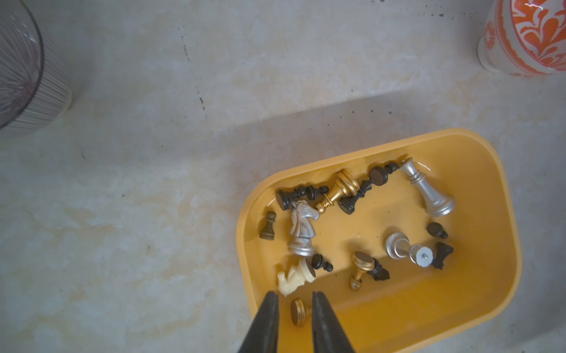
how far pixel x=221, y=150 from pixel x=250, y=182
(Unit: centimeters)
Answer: 4.4 cm
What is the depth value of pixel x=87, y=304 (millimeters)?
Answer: 193 mm
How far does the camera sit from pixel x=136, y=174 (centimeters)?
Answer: 20.1 cm
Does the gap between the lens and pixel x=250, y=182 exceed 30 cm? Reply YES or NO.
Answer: NO
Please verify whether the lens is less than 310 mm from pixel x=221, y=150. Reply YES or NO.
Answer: YES
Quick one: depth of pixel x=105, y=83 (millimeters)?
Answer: 199 mm
